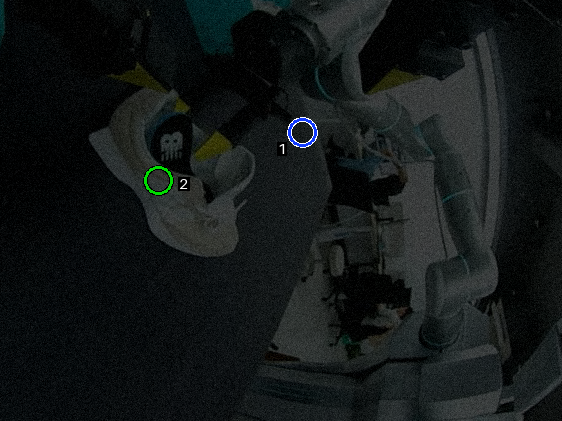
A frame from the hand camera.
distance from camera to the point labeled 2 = 0.27 metres.
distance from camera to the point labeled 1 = 0.95 metres.
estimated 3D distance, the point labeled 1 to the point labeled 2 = 0.76 metres.
